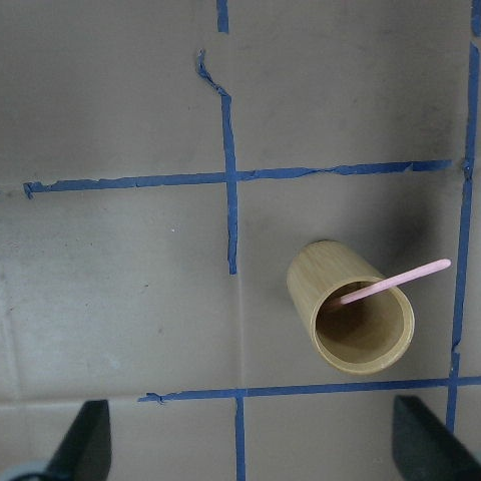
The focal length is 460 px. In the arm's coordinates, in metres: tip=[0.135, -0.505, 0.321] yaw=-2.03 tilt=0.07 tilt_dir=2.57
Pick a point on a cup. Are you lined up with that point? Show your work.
Cup: at (365, 335)
Going straight down, the gripper lands at: (229, 247)
Offset right in the picture: about 0.122 m
Offset up in the picture: about -0.071 m
Picture right, in the arm's axes = (cos(yaw), sin(yaw)) = (cos(-2.03), sin(-2.03)) = (-0.443, -0.896)
Picture up, in the arm's axes = (-sin(yaw), cos(yaw)) = (0.896, -0.443)
Move = offset right * picture right + offset up * picture up = 0.122 * (-0.443, -0.896) + (-0.071) * (0.896, -0.443) = (-0.118, -0.078) m
New position = tip + move = (0.135, -0.505) + (-0.118, -0.078) = (0.017, -0.583) m
Distance to move = sqrt((-0.118)^2 + (-0.078)^2) = 0.141 m
Lined up (within 0.02 m)? 0.141 >= 0.02, so no
